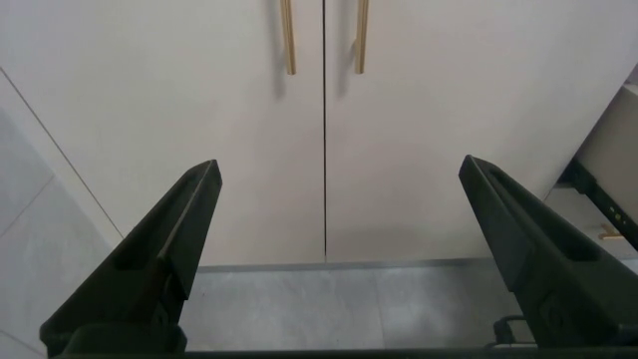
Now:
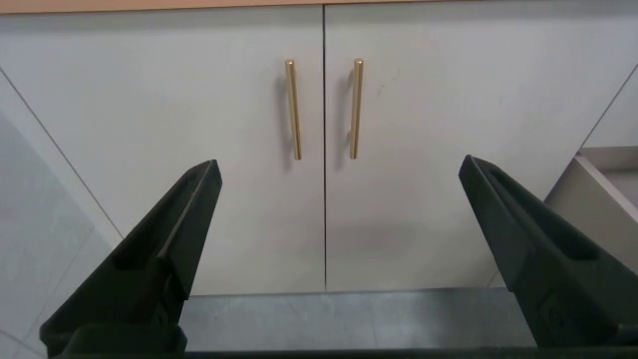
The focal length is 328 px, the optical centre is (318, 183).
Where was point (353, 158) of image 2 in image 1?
[358, 77]
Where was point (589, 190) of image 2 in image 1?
[635, 130]
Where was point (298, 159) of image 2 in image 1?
[292, 78]
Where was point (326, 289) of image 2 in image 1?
[326, 260]
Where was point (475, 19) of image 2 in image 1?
out of view
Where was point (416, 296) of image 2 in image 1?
[425, 272]
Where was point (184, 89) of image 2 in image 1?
out of view
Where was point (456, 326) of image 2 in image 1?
[470, 304]
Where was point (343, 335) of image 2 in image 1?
[345, 313]
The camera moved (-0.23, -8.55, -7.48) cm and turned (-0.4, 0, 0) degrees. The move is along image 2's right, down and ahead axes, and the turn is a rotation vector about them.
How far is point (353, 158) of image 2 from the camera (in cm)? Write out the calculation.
Same point in image 1: (358, 77)
Lens distortion: small
Without the rotation = (358, 77) rotated by (0.4, 0, 0) degrees = (358, 74)
Parallax in y = 74 - 158 = -84 px
Pixels from centre = 74 - 183 = -109 px
Depth = (focal length * move down - pixels from centre * move ahead) / parallax = (328 * (-8.55) - (-109) * (-7.48)) / (-84) = (-2804.4 - 815.32) / (-84) = -3619.72 / (-84) = 43.1 cm
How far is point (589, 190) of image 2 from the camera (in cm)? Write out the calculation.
Same point in image 1: (635, 130)
Lens distortion: small
Without the rotation = (635, 130) rotated by (0.4, 0, 0) degrees = (635, 128)
Parallax in y = 128 - 190 = -62 px
Pixels from centre = 128 - 183 = -55 px
Depth = (focal length * move down - pixels from centre * move ahead) / parallax = (328 * (-8.55) - (-55) * (-7.48)) / (-62) = (-2804.4 - 411.4) / (-62) = -3215.8 / (-62) = 51.9 cm
